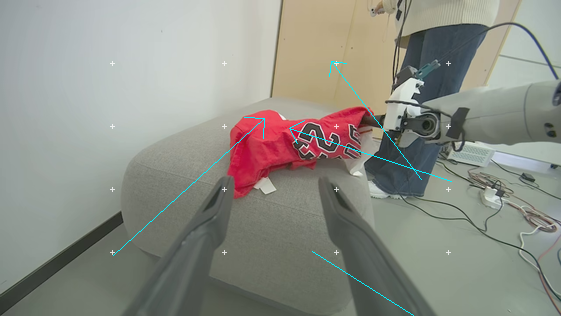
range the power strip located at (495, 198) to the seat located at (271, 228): 1.514 m
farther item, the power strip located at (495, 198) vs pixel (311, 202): the power strip located at (495, 198)
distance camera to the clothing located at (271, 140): 0.395 m
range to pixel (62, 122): 0.469 m
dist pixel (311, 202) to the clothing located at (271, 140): 0.136 m
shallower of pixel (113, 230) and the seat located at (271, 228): the seat located at (271, 228)
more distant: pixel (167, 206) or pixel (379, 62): pixel (379, 62)
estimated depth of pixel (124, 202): 0.455 m
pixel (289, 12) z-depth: 1.719 m
